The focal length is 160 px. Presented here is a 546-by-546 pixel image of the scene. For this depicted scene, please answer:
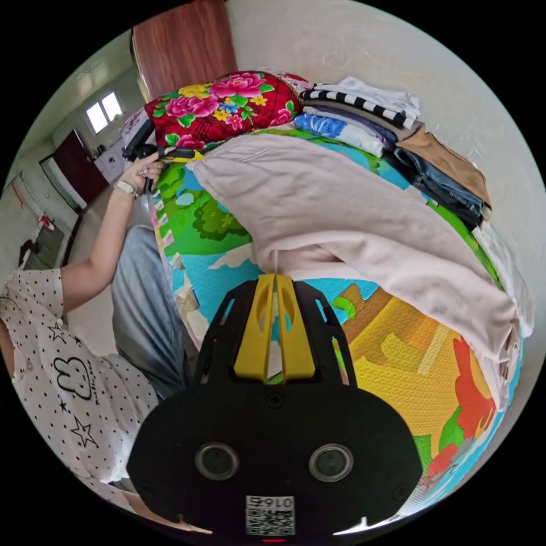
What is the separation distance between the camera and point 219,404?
4.2 centimetres

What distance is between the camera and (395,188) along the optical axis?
1.003 ft

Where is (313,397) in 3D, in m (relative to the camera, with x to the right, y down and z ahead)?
(0.013, 0.041, 0.045)

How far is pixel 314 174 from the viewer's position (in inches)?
12.90

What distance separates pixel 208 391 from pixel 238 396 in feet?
0.037

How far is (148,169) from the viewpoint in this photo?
32.6 cm

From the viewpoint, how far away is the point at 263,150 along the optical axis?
0.398m

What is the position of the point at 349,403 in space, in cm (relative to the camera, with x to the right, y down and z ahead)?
(2.5, 4.3, 4.2)

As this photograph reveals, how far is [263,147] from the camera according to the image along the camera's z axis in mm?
407

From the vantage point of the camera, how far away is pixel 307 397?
0.046 meters

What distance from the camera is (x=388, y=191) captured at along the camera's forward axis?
300mm

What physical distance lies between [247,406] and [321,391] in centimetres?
2.6

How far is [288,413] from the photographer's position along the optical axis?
0.135 feet

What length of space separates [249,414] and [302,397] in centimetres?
1.9

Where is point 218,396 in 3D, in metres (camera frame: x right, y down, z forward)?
(-0.020, 0.041, 0.045)
